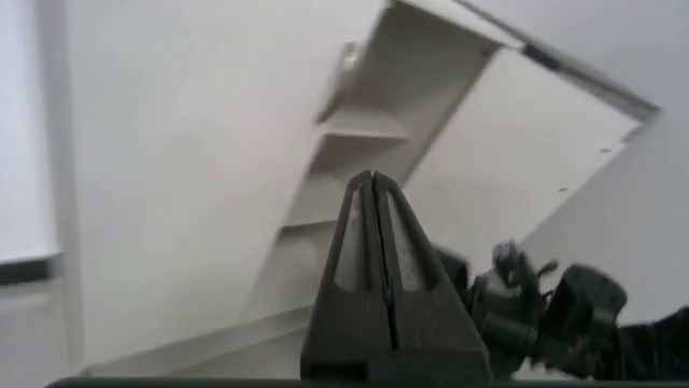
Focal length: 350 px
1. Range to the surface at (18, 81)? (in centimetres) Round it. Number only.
20
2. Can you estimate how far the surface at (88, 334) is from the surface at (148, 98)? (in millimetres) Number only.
254
